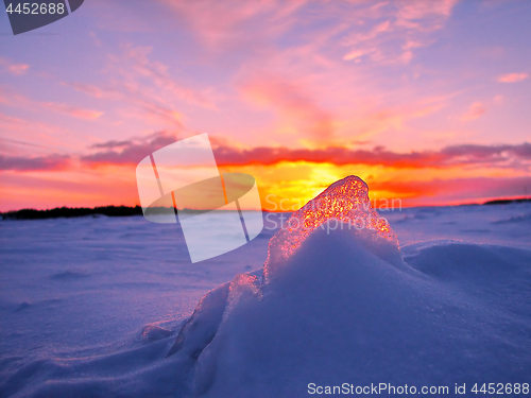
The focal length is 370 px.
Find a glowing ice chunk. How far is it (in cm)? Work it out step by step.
Location: (327, 212)
Edge pixels: (270, 240), (370, 203)
Size in pixels = √((370 - 270)² + (240 - 203)²) = 107 px
Actual size ≈ 16.0 cm
Distance from the camera = focal length · actual size / size in pixels = 370 · 16.0 / 107 = 55.3 cm
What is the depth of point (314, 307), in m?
0.439
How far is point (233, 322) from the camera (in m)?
0.444
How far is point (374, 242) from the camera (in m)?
0.536
